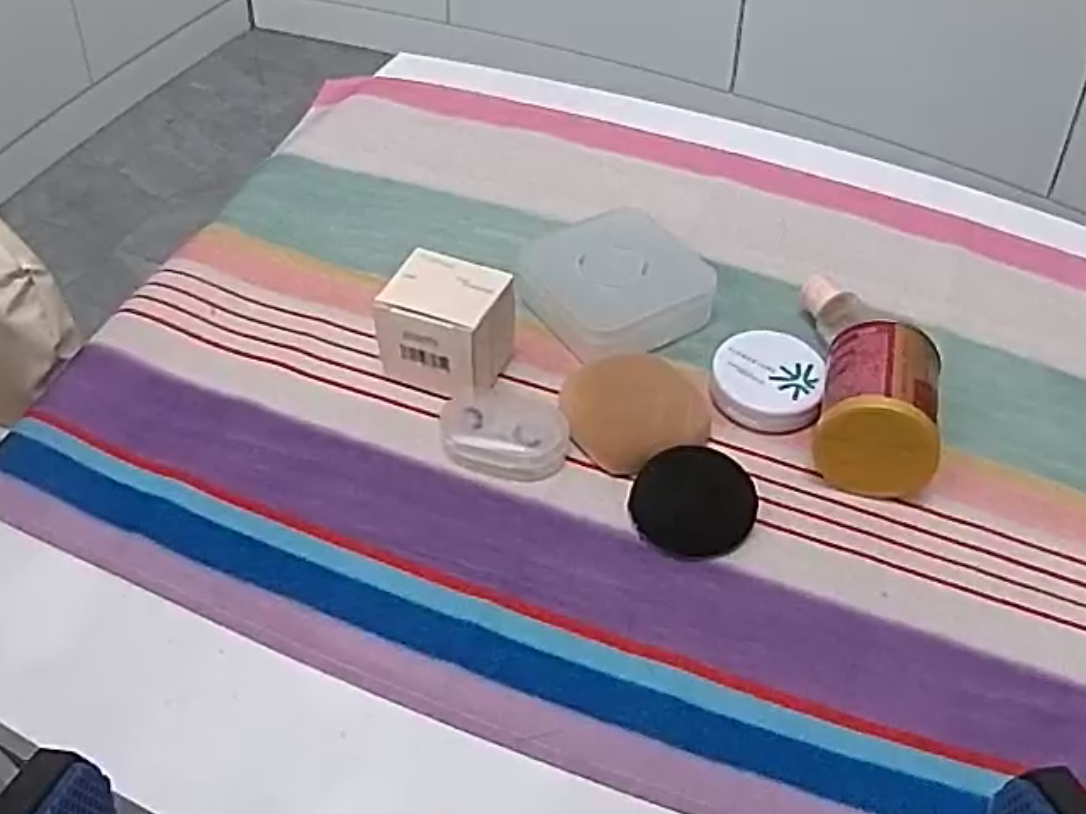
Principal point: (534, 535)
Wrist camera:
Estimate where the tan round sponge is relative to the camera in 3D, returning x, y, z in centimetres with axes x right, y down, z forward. (4.0, -2.9, 47.3)
